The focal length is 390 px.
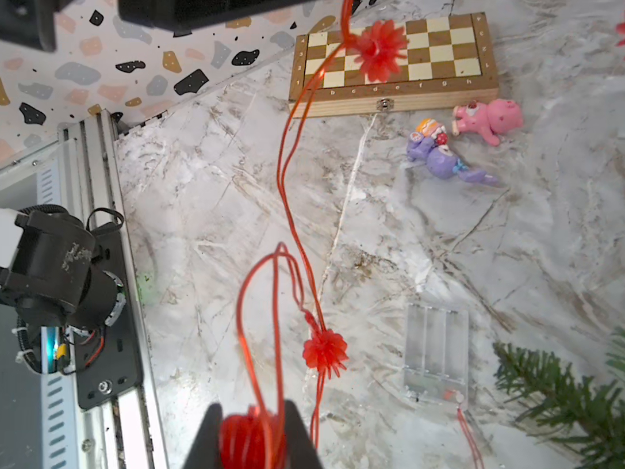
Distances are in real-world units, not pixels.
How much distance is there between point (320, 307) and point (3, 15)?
0.367 meters

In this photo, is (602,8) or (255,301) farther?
(602,8)

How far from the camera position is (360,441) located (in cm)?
35.6

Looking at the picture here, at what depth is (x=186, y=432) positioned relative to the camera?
14.58 inches

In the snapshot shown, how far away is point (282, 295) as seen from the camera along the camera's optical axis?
1.365 feet

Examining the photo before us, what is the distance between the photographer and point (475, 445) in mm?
348

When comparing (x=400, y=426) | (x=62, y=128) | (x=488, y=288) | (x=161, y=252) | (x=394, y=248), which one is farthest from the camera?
(x=62, y=128)

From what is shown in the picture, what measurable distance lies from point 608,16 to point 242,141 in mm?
471

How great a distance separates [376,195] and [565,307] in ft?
0.625

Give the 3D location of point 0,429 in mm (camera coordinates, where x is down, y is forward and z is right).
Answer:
(197, 385, -338)

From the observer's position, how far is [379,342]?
0.387 meters

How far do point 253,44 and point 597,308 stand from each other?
54.0 centimetres

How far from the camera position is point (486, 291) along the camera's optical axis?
0.398 metres

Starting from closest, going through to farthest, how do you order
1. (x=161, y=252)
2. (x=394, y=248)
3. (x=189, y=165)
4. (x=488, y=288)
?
(x=488, y=288) → (x=394, y=248) → (x=161, y=252) → (x=189, y=165)

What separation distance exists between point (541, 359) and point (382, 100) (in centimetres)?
34.9

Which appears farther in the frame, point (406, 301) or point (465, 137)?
point (465, 137)

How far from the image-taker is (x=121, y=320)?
0.413 m

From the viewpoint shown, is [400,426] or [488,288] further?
[488,288]

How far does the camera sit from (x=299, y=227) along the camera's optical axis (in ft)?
1.464

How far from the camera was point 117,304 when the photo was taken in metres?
0.415

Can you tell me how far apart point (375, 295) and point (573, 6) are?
1.448ft

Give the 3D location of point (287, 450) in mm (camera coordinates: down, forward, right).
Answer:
(40, 80, -6)

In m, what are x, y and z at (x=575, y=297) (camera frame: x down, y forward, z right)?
(0.049, 0.388, 0.227)
